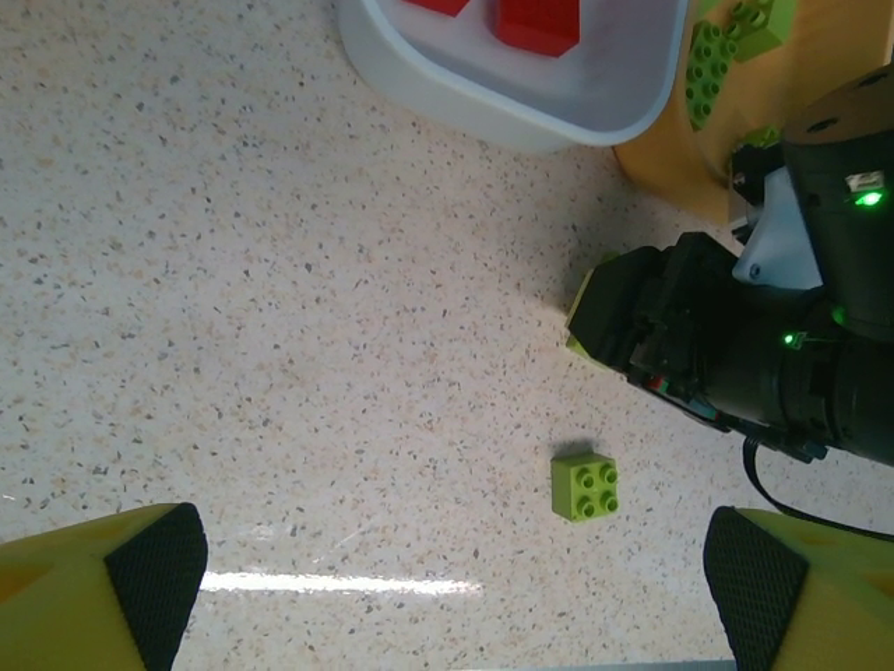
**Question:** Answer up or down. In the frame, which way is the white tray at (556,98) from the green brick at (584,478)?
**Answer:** up

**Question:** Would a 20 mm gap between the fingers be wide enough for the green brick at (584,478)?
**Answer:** no

